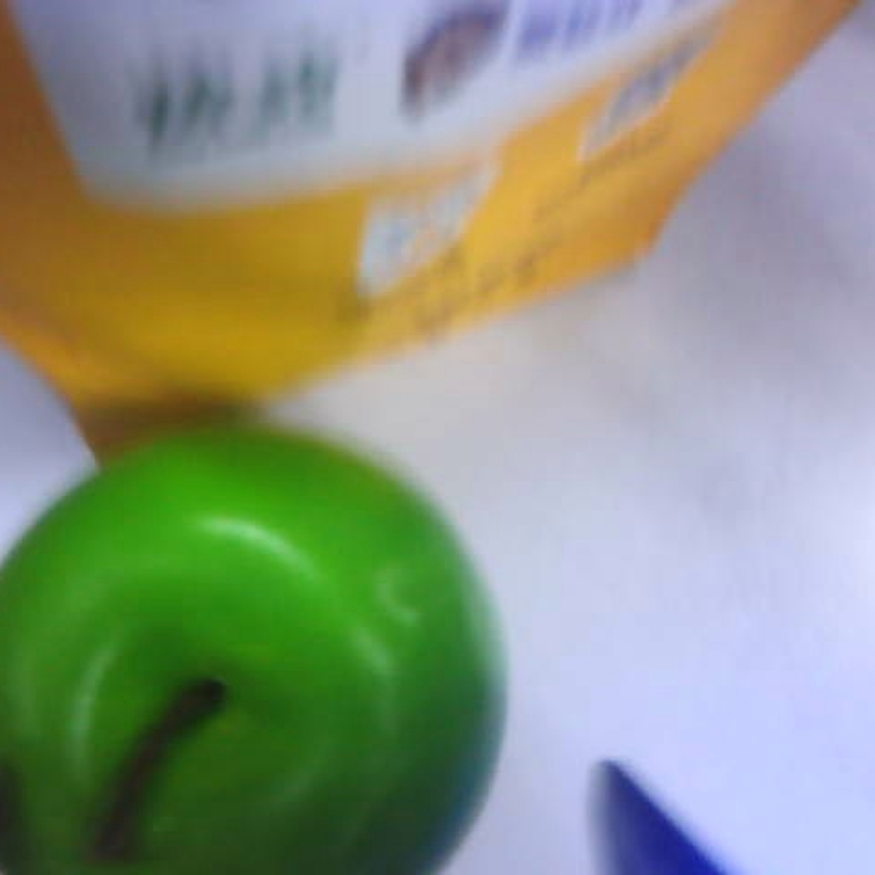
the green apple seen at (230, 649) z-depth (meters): 0.094
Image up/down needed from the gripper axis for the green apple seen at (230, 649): up
